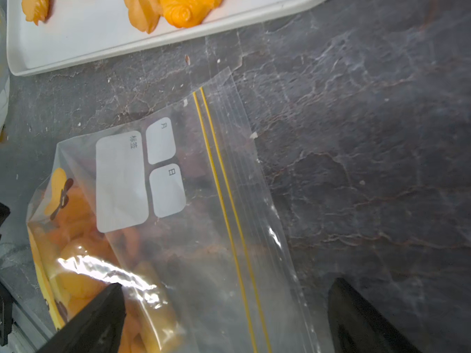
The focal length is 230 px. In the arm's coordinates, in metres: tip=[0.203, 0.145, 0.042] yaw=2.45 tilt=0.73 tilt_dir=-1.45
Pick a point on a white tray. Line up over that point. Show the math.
White tray: at (88, 31)
Spot straight below the gripper: (261, 269)
Gap right in the image: about -0.163 m
Gap up in the image: about 0.164 m
Image right, in the arm's axes = (cos(yaw), sin(yaw)) = (cos(2.45), sin(2.45)) = (-0.770, 0.638)
Image up, in the arm's axes = (-sin(yaw), cos(yaw)) = (-0.638, -0.770)
Move = gap right * image right + gap up * image up = -0.163 * (-0.770, 0.638) + 0.164 * (-0.638, -0.770) = (0.021, -0.230) m
Target = tip + move = (0.203, 0.145) + (0.021, -0.230) = (0.224, -0.085) m
Distance to move = sqrt(0.021^2 + (-0.230)^2) = 0.231 m
Lined up before the move (within 0.02 m)? 0.231 >= 0.02, so no
